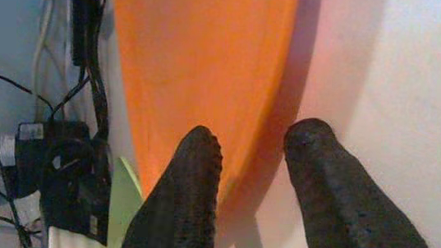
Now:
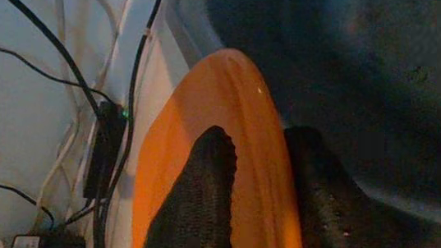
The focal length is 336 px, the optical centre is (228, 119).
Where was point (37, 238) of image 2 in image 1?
[40, 125]
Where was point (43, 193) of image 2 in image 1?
[36, 79]
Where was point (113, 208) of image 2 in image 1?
[103, 59]
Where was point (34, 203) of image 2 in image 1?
[30, 92]
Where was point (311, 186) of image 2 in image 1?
on the gripper
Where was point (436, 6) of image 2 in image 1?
out of view
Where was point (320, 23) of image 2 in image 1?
out of view
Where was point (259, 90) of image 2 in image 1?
moved
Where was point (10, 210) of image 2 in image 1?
[8, 102]
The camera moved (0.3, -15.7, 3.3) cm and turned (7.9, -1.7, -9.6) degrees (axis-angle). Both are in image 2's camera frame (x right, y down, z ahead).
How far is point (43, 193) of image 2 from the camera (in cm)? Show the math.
Same point in image 1: (36, 79)
Lens distortion: small
With the camera's turn undone = (36, 79) rotated by (-7.9, 1.7, 9.6) degrees = (57, 96)
Disparity in y = 96 - 193 = -97 px
Pixels from centre = 96 - 119 = -23 px
Depth = (focal length * move down - pixels from centre * move ahead) / disparity = (336 * (-15.7) - (-23) * 3.3) / (-97) = (-5275.2 - (-75.9)) / (-97) = -5199.3 / (-97) = 53.6 cm
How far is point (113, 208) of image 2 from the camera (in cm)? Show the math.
Same point in image 1: (103, 59)
Lens distortion: small
With the camera's turn undone = (103, 59) rotated by (-7.9, 1.7, 9.6) degrees = (124, 88)
Disparity in y = 88 - 208 = -120 px
Pixels from centre = 88 - 119 = -31 px
Depth = (focal length * move down - pixels from centre * move ahead) / disparity = (336 * (-15.7) - (-31) * 3.3) / (-120) = (-5275.2 - (-102.3)) / (-120) = -5172.9 / (-120) = 43.1 cm
